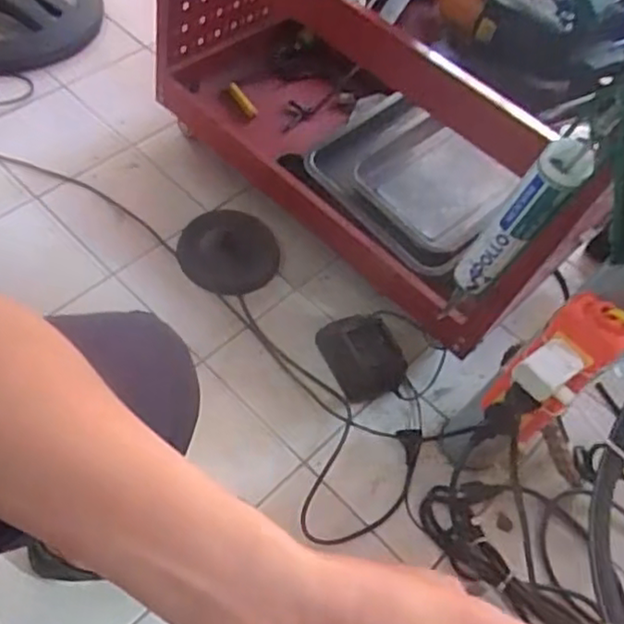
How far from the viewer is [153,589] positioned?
25.6cm

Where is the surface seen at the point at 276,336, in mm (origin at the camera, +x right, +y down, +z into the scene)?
(-55, 36, 950)

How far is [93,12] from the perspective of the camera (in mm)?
1188

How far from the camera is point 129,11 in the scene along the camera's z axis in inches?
47.28

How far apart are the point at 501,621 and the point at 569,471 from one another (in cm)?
70.8

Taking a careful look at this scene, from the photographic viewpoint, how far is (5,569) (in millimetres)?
694

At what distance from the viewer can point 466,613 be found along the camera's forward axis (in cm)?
24.2

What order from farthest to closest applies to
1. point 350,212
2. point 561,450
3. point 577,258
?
point 577,258 → point 350,212 → point 561,450

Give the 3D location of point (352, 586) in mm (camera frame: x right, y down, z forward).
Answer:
(14, 102, 247)

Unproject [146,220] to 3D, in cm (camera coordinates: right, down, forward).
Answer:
(-25.9, -14.2, 99.4)

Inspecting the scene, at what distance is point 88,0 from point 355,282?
0.748m

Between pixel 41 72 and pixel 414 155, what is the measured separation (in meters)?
0.647

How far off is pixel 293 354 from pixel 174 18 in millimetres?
539

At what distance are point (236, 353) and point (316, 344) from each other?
0.378 feet

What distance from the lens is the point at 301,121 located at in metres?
1.091

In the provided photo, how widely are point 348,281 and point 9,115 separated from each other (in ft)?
2.039

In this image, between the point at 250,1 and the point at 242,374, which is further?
the point at 250,1

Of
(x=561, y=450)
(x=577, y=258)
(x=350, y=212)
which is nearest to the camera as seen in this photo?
(x=561, y=450)

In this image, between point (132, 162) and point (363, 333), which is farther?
point (132, 162)

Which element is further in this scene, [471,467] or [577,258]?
[577,258]

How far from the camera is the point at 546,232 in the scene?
2.271 ft

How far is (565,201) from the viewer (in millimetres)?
645

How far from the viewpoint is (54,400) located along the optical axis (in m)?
0.276
